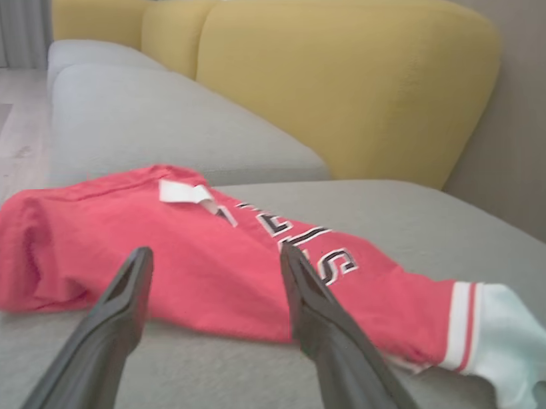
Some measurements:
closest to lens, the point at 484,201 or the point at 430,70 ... the point at 430,70
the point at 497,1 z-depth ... 82 centimeters
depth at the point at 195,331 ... 20 centimeters
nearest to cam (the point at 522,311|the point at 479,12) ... the point at 522,311
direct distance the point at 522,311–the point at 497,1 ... 84 centimeters
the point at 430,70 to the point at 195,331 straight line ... 69 centimeters
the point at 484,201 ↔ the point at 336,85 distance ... 44 centimeters
